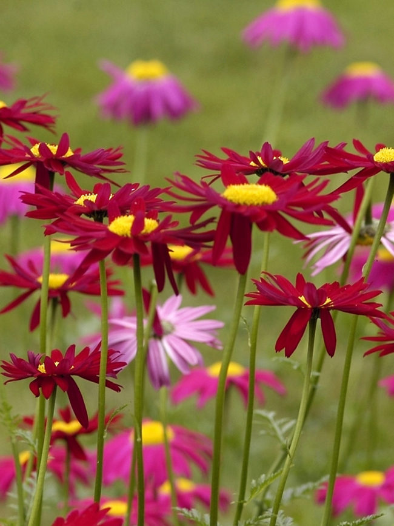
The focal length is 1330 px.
- Which one is closer to the lens, the pink daisy flower at (167, 338) or the crimson flower head at (313, 306), in this image?
- the crimson flower head
- What does the crimson flower head at (313, 306) measure lengthwise, in millimeters? Roughly is fine. Spell it out.
- fifty-two millimetres
- How far are the pink daisy flower at (167, 338) and the crimson flower head at (313, 306) from each other, in millimeters? Roughly is fine. Spell it out.
- two hundred six millimetres
